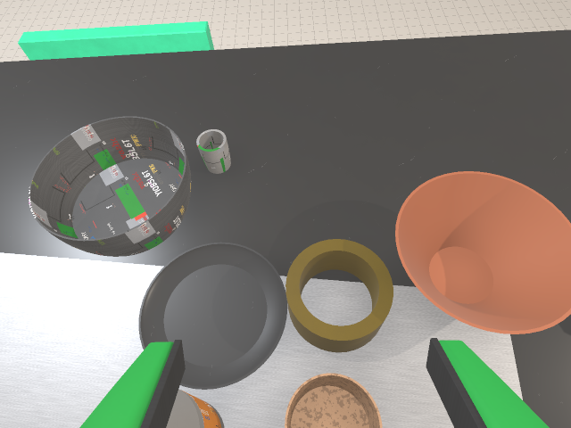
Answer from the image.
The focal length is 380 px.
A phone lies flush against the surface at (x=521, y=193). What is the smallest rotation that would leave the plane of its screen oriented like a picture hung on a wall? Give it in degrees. 30
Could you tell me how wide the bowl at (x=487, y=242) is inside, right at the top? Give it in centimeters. 16.0
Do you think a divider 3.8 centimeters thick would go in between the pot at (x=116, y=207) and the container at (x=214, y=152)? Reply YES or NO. NO
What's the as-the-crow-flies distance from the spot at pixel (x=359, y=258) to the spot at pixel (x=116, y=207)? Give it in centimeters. 30.5
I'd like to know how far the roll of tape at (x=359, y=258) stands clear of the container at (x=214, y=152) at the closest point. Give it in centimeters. 17.4
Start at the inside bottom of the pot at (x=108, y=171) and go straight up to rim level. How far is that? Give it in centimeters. 6.3
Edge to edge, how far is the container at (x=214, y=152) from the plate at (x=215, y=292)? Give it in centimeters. 11.1
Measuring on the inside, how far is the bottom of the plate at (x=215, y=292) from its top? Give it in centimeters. 1.2
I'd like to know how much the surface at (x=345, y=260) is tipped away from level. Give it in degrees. 90
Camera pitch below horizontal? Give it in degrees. 58
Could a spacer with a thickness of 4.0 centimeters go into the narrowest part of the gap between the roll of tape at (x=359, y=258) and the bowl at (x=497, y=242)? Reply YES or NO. NO
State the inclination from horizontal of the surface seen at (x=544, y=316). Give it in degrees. 59
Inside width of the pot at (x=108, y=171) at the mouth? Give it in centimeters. 17.0
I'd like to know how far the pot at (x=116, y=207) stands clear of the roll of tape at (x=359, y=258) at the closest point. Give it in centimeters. 14.3
